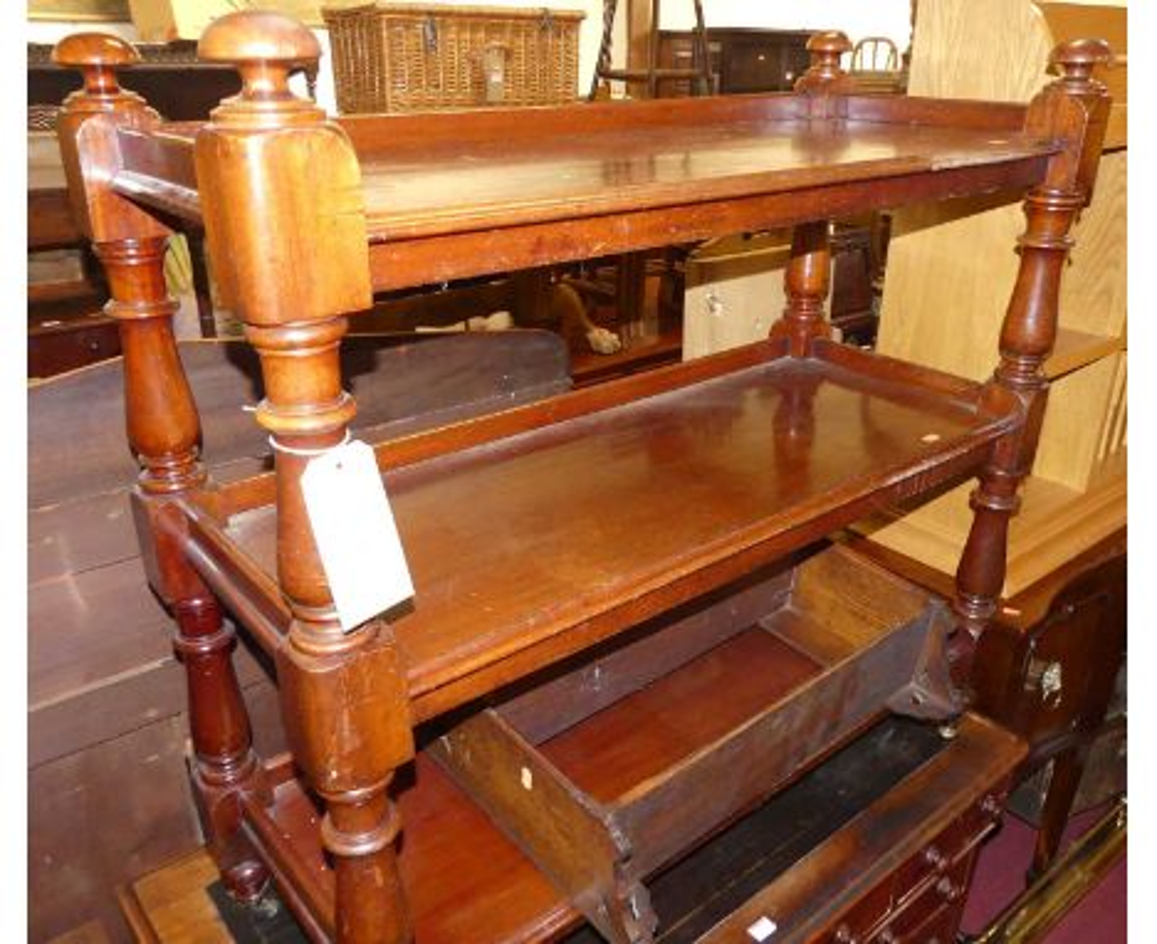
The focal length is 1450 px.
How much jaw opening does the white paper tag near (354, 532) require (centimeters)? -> 6.2 centimeters
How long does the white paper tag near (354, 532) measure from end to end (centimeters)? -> 13.1 centimeters
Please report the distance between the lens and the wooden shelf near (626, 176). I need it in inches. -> 53.0 inches
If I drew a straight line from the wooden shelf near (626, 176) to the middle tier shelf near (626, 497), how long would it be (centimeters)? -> 36.7 centimeters
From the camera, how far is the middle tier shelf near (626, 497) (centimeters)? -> 155.5 centimeters
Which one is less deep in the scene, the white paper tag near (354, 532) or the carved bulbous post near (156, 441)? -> the white paper tag
